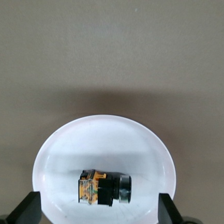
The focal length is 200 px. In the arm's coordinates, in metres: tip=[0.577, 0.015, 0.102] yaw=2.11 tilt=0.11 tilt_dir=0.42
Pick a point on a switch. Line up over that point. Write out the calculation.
Switch: pixel (103, 189)
Spot straight below the gripper: (106, 153)
Gap right in the picture ≈ -0.004 m
Gap up in the picture ≈ -0.037 m
Picture right, in the arm's axes = (cos(yaw), sin(yaw)) = (cos(2.11), sin(2.11)) = (-0.513, 0.858)
Picture up, in the arm's axes = (-sin(yaw), cos(yaw)) = (-0.858, -0.513)
Move = gap right × picture right + gap up × picture up = -0.004 × (-0.513, 0.858) + (-0.037) × (-0.858, -0.513) = (0.034, 0.016) m
Target = tip + move = (0.577, 0.015) + (0.034, 0.016) = (0.611, 0.031) m
Distance to move = √(0.034² + 0.016²) = 0.038 m
Lined up already (within 0.02 m)? 0.038 ≥ 0.02, so no
